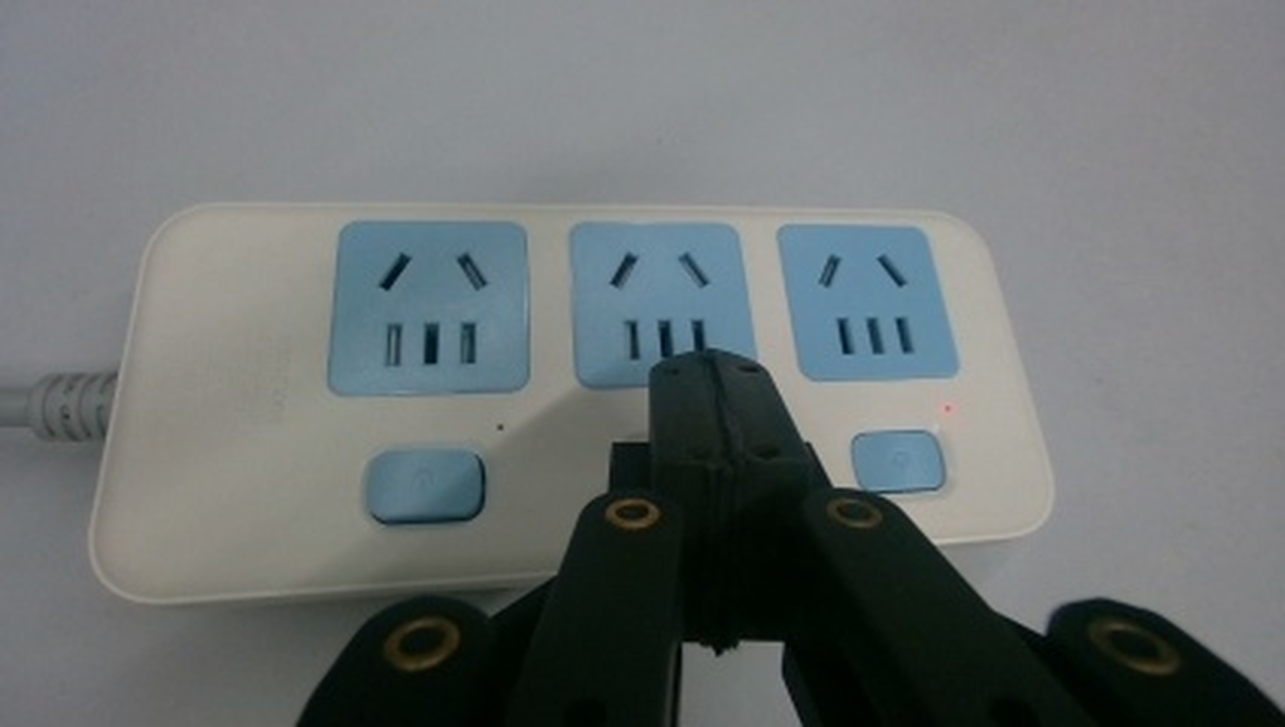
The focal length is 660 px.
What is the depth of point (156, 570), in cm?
9.9
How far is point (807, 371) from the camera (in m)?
0.126
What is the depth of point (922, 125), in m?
0.192
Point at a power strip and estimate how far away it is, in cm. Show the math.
Position in the image: (389, 355)
Edges: (116, 404), (1031, 404)
Span in the image = 1031 − 116 = 915 px
True span ≈ 16.6 cm
Depth = focal length × true span / span in the image = 660 × 16.6 / 915 = 12.0 cm
